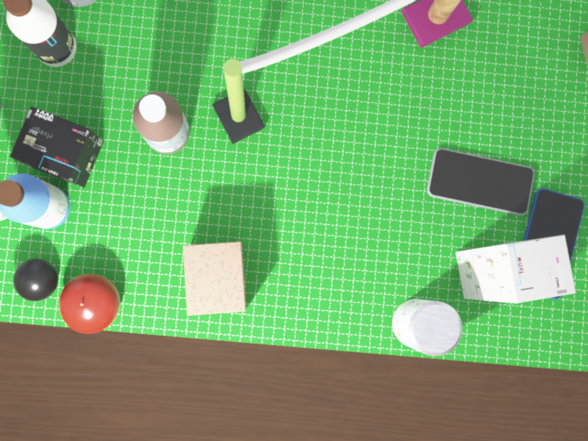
From the camera, how far is the can seen at (428, 326), in cm? Roughly is fine. Number only.
=> 92
How far away does the bottle seen at (41, 31) sit from the point where this was shot, in cm? Roughly is fine. Number only.
=> 92
Let me know the depth of the box seen at (56, 147). I need it in cm. Roughly is fine. Number only.
=> 95
I want the one farther from the camera, the point at (546, 375) or the point at (50, 29).
=> point at (546, 375)
